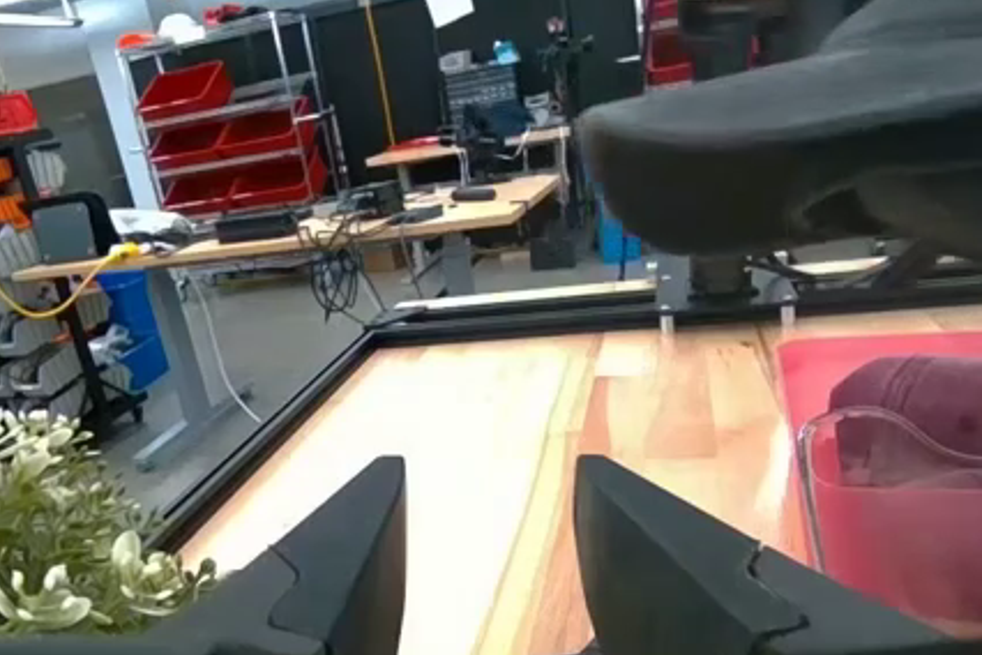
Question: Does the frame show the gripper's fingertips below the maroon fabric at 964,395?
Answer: Yes.

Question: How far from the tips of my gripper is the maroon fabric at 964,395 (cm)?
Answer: Distance is 32.4 cm.

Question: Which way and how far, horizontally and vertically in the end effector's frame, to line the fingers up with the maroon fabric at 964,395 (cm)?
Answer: The gripper should go 23.2 cm to the right and 7.1 cm down.

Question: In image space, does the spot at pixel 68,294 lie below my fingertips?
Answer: No.

